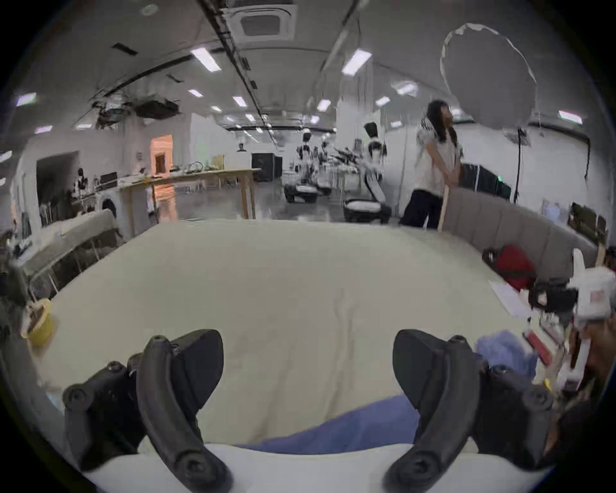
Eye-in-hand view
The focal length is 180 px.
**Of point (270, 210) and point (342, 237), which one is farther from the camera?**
Point (270, 210).

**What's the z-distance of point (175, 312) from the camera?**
About 33.8 cm.

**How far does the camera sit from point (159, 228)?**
About 86.8 cm.

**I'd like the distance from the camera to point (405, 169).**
About 297.0 cm.

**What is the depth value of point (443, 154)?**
About 103.4 cm.

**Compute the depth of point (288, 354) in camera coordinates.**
About 28.9 cm.

